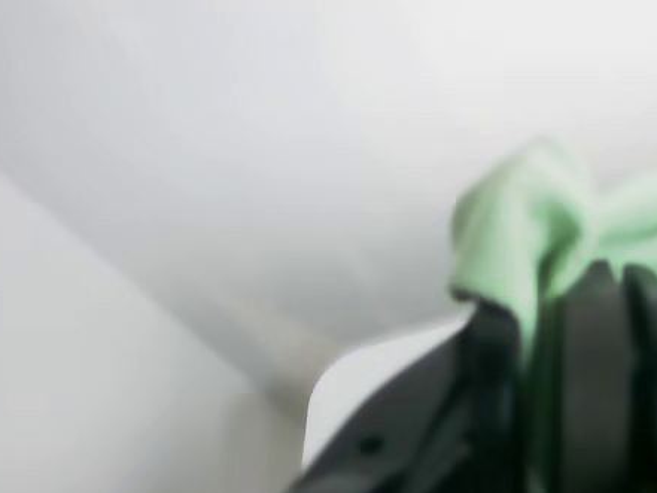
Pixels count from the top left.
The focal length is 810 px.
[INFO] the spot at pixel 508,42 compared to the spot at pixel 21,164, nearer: the spot at pixel 508,42
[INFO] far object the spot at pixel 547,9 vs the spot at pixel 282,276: the spot at pixel 282,276
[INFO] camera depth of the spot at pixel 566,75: 569 mm
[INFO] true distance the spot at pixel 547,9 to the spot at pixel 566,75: 49 mm
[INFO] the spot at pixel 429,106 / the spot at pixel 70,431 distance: 379 mm
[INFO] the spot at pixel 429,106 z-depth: 615 mm
